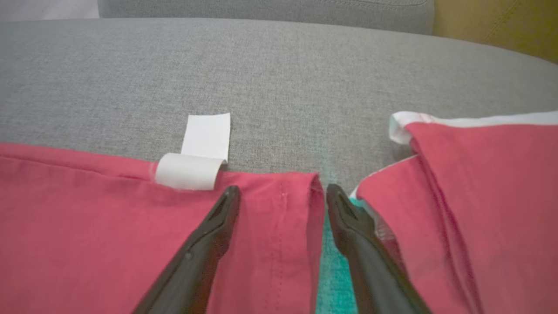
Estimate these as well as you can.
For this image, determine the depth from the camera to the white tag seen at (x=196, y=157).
Around 105 millimeters
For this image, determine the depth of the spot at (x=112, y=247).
Around 90 millimeters
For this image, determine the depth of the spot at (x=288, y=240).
Around 90 millimeters
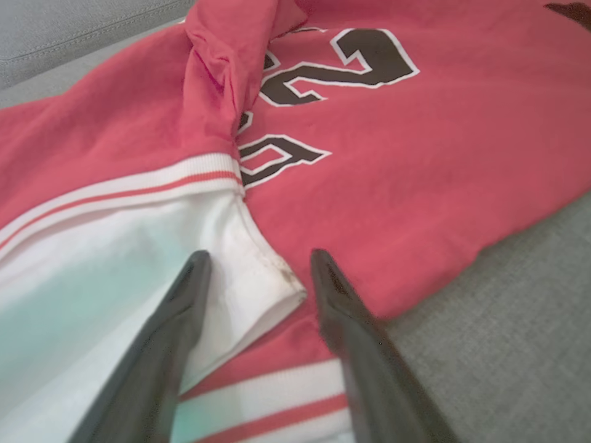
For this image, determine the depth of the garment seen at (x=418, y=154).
Around 130 millimeters
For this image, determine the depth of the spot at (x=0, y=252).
Around 94 millimeters
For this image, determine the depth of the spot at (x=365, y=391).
Around 69 millimeters
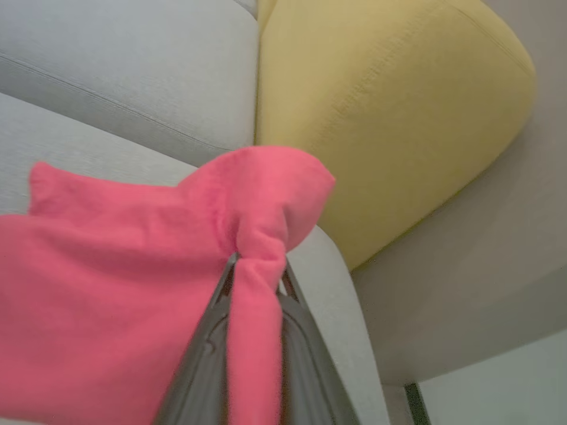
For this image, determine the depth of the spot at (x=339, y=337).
Around 310 millimeters
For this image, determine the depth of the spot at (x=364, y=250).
Around 613 millimeters
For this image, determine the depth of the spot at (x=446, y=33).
Around 392 millimeters
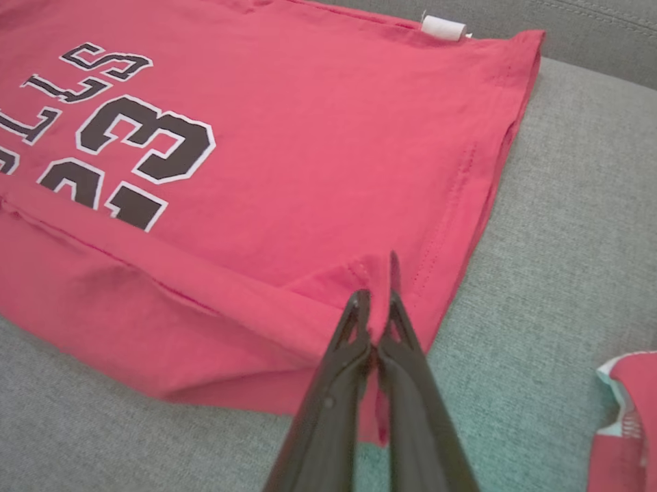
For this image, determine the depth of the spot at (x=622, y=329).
Around 123 millimeters
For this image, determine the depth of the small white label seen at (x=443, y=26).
Around 217 millimeters
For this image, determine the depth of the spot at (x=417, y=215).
Around 156 millimeters
